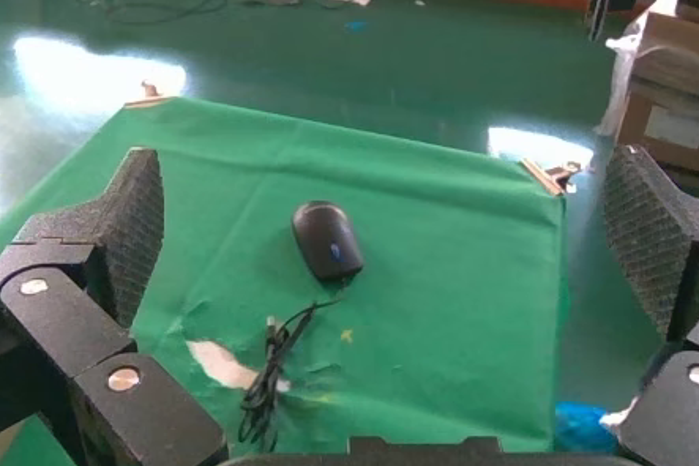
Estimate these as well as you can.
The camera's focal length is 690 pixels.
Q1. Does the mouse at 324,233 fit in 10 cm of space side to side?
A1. Yes.

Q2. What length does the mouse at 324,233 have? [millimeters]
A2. Probably 89 mm.

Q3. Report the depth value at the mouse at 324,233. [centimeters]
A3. The depth is 71.5 cm.

